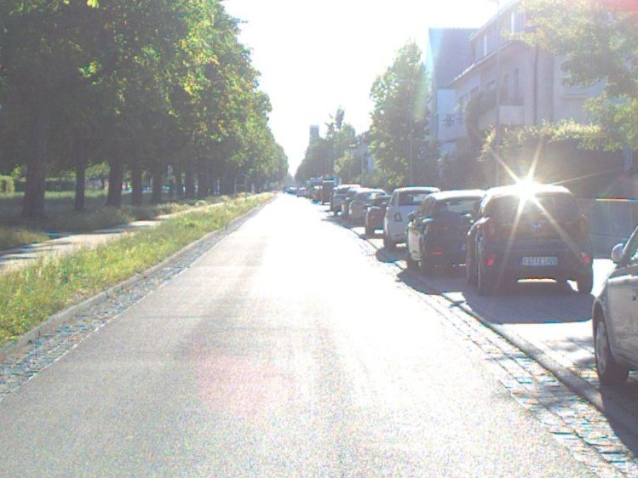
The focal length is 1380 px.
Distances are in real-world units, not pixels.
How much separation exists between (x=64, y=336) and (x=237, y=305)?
344 cm

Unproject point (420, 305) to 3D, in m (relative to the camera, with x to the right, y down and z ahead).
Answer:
(1.27, 0.79, 17.30)

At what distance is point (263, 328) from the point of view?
14.2 metres

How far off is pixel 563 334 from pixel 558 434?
522cm

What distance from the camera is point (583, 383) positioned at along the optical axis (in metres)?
10.6

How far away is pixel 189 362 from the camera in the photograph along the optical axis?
11.6 m

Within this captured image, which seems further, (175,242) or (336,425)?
(175,242)

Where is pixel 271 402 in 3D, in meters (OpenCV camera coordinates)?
(-0.33, 1.08, 9.54)

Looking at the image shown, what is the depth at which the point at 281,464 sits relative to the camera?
7.41m

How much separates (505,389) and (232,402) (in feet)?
7.02

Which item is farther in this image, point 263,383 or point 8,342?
point 8,342

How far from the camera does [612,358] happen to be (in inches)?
419

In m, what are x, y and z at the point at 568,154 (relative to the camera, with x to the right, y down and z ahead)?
(6.43, -2.07, 35.39)

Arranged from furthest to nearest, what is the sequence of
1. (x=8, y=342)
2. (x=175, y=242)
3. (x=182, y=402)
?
1. (x=175, y=242)
2. (x=8, y=342)
3. (x=182, y=402)

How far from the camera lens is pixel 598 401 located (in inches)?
387

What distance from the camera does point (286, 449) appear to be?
306 inches

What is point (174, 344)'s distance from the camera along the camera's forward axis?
12961mm

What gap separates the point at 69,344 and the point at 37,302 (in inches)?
100

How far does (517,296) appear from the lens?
18.2m

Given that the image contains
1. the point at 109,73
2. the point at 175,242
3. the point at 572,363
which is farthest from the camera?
the point at 109,73

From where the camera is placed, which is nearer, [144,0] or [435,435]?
[435,435]

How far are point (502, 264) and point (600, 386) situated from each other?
8.77m

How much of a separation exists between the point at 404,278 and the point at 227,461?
51.0 feet
